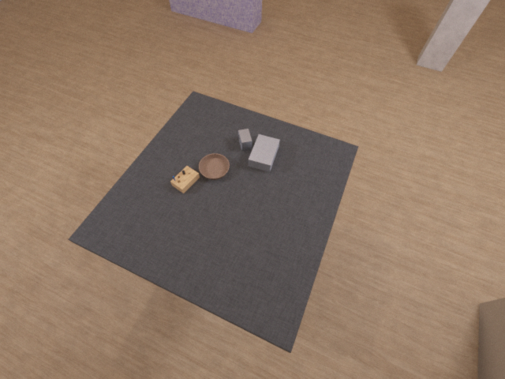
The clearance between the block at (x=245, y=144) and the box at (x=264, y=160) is 0.5 inches.
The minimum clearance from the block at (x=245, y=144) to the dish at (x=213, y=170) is 3.0 inches.
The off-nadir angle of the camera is 31°.
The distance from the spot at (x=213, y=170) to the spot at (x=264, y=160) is 7.5 inches.
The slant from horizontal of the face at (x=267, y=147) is 0°.
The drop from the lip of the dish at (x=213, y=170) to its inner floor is 0.6 inches.
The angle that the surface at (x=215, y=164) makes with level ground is 0°.
